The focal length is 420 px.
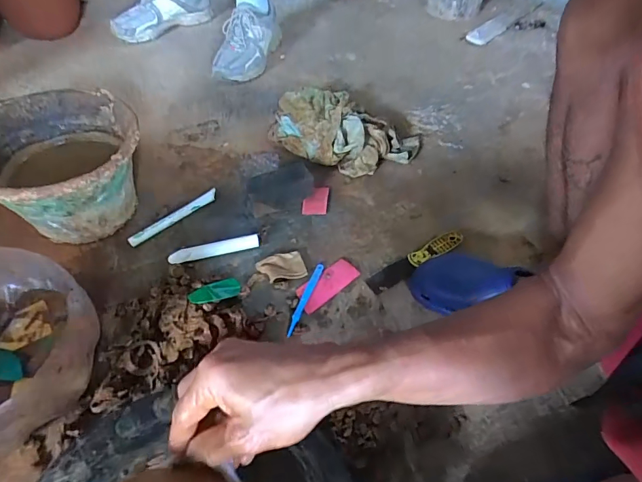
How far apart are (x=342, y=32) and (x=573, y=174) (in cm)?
103.2

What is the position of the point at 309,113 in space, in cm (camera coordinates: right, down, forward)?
(-2.3, -25.9, 84.7)

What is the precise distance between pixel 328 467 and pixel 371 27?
1.181m

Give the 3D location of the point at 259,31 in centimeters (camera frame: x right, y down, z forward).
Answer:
(-15.3, -51.7, 102.7)

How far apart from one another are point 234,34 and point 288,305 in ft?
2.397

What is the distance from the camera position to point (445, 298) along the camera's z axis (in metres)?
0.609

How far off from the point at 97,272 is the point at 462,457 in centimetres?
58.5

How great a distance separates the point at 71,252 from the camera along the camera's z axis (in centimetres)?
70.4

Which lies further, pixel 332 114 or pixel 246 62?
pixel 246 62

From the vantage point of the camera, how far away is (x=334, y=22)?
1254 millimetres

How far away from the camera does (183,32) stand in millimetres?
1182

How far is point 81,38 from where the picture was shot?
3.501 ft

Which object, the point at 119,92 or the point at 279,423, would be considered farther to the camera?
the point at 119,92

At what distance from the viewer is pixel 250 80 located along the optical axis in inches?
39.95

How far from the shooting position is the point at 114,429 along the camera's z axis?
0.441 metres

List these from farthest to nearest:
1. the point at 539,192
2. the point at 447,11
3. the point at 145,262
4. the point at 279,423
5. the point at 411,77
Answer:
the point at 447,11
the point at 411,77
the point at 539,192
the point at 145,262
the point at 279,423

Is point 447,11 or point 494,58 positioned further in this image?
point 447,11

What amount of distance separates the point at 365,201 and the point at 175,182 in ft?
1.189

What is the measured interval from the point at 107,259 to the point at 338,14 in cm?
102.2

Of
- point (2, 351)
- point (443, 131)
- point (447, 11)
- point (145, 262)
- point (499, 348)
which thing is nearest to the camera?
point (499, 348)

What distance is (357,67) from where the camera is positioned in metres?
1.059

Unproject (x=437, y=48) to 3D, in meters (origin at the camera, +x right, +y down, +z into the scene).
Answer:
(0.314, -0.516, 1.117)

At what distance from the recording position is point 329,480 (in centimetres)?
42.3
